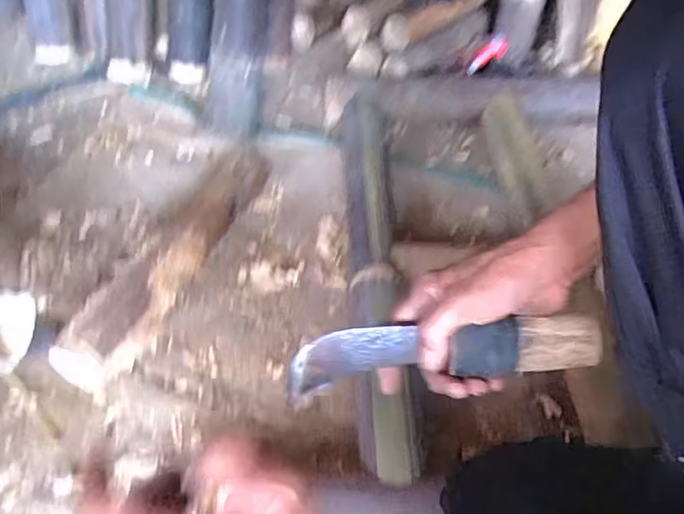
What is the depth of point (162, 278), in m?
0.65
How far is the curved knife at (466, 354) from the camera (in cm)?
44.0
